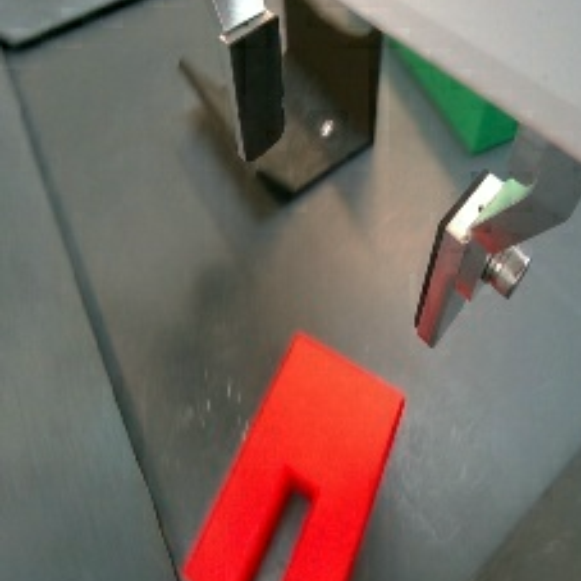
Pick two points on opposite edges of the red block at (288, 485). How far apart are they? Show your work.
True size ~ 6.2 cm
Edge pixels: (237, 461), (364, 521)
Size in the image = sqrt((364 - 237)**2 + (521 - 461)**2) = 140 px
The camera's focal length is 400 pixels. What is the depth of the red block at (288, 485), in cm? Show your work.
Distance = focal length * true size / size in the image = 400 * 6.2 / 140 = 17.7 cm
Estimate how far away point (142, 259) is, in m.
0.274
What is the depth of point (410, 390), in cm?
22.7
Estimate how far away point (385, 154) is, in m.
0.314
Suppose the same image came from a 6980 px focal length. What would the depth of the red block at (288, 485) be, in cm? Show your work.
Distance = focal length * true size / size in the image = 6980 * 6.2 / 140 = 309.1 cm
